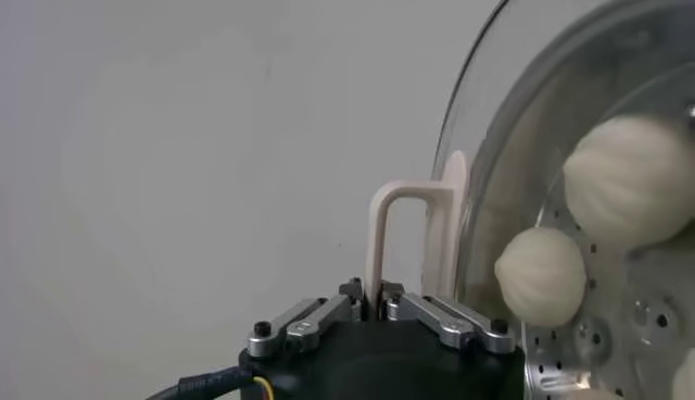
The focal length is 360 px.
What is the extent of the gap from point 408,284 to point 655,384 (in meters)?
0.355

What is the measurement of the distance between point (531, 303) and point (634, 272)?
0.069 meters

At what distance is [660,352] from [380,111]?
1.278 ft

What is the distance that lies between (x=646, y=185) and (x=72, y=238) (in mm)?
680

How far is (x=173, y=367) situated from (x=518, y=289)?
549 millimetres

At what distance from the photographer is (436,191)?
21.8 centimetres

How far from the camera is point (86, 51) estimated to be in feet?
1.613

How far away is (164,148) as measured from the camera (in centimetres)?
51.2

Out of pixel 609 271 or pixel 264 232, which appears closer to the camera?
pixel 609 271

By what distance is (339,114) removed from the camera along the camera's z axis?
19.61 inches

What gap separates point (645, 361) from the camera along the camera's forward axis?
204 mm

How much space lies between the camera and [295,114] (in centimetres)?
49.9

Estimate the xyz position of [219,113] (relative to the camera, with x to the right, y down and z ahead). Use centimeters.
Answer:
(-18.5, -12.6, 50.1)

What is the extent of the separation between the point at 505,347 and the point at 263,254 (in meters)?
0.431

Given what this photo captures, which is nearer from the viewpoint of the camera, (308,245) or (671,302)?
(671,302)

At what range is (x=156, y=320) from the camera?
1.826 ft

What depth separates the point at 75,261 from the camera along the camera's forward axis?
542 mm

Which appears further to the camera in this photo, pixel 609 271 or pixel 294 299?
pixel 294 299

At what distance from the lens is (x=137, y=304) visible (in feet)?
1.813

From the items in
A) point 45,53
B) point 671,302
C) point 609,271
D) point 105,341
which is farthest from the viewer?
point 105,341

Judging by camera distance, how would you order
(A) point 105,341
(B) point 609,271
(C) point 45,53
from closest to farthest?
(B) point 609,271, (C) point 45,53, (A) point 105,341

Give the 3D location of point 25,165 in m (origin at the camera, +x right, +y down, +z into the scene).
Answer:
(-0.478, -0.055, 0.518)

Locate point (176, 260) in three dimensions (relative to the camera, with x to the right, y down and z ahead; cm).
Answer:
(-26.4, 8.6, 53.7)
